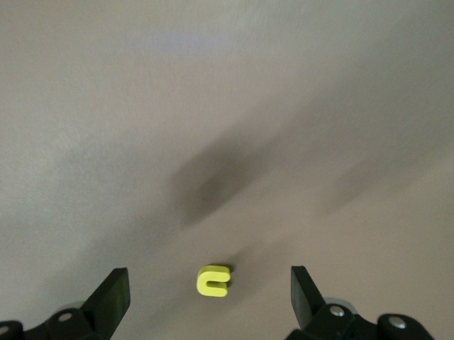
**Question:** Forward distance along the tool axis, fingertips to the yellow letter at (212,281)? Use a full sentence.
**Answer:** The approach-axis offset between the TCP and the yellow letter at (212,281) is 48 mm.

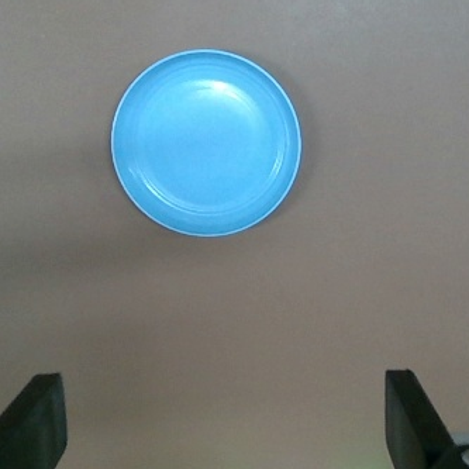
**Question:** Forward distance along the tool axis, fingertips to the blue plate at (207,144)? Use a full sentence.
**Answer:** The approach-axis offset between the TCP and the blue plate at (207,144) is 433 mm.

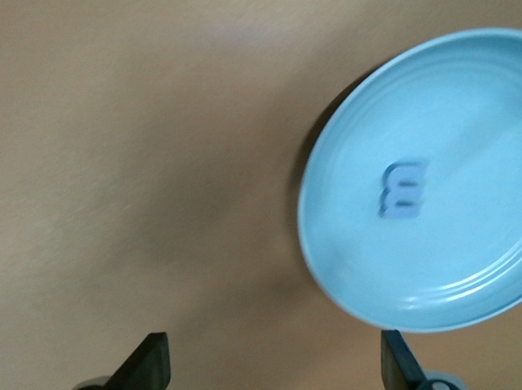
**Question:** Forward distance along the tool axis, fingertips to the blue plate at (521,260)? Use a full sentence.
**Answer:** The approach-axis offset between the TCP and the blue plate at (521,260) is 94 mm.

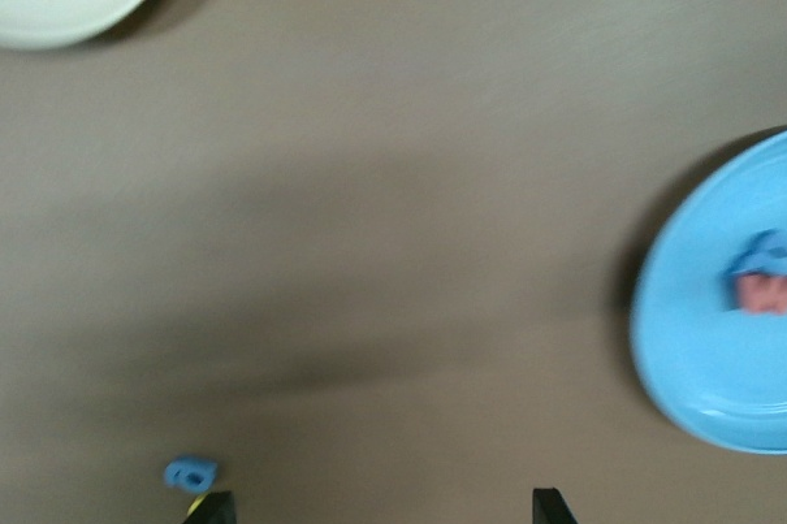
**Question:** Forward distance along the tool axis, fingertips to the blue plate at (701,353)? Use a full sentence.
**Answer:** The approach-axis offset between the TCP and the blue plate at (701,353) is 145 mm.

